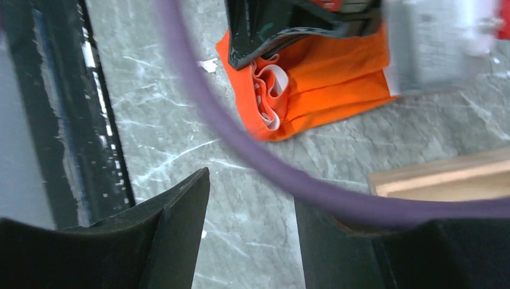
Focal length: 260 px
Before grasping the underwear at column 302, row 90, does the gripper need to go left?

no

How much further along its pointing direction must the tool tip go to reach the level of the underwear at column 302, row 90?

3.8 inches

